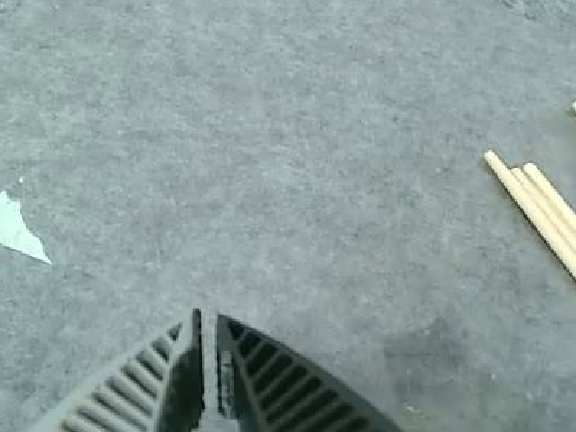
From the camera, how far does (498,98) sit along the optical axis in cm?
30.5

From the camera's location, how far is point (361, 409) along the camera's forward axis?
101 millimetres

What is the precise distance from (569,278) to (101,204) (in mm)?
180

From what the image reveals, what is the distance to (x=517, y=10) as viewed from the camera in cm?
34.5

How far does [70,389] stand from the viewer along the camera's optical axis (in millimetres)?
197

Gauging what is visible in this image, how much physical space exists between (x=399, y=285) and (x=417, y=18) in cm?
15.1

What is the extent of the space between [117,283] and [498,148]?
0.17 metres

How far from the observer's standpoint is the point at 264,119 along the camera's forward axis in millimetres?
271

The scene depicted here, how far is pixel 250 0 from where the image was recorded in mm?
308

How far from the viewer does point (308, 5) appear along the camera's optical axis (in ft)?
1.03

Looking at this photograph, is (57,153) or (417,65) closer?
(57,153)

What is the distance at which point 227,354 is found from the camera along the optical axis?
4.78 inches

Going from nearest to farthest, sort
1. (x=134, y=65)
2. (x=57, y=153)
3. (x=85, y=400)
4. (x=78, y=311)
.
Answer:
(x=85, y=400) → (x=78, y=311) → (x=57, y=153) → (x=134, y=65)

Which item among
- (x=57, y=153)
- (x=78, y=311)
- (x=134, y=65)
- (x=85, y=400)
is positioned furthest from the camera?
(x=134, y=65)

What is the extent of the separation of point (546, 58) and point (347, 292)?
0.571 ft

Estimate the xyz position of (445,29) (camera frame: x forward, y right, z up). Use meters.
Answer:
(0.325, 0.077, 0.091)

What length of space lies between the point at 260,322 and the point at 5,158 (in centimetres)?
11.2

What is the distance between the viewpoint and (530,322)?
0.798 feet

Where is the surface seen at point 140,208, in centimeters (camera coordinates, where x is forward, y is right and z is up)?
(23.6, -5.4, 0.3)

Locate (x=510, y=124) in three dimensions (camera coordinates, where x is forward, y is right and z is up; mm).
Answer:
(297, 99, 40)

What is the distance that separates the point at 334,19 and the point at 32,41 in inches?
5.41

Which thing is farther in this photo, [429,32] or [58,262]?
[429,32]

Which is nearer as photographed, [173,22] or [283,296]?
[283,296]
